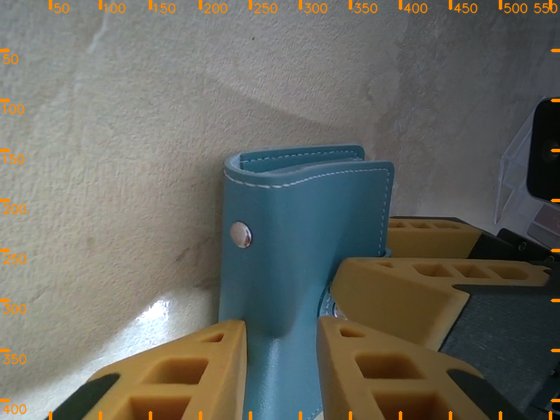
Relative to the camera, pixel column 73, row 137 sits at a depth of 6.9 centimetres.
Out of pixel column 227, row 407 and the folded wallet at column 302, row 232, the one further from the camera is the folded wallet at column 302, row 232.
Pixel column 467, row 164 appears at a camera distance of 24.5 centimetres.
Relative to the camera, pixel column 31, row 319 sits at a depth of 7.4 centimetres.
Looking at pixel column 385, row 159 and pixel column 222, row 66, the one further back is pixel column 385, row 159.
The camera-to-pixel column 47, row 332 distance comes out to 7.7 centimetres.
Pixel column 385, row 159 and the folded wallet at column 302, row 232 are 8.7 centimetres apart.
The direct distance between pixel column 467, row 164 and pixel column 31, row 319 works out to 26.3 centimetres.
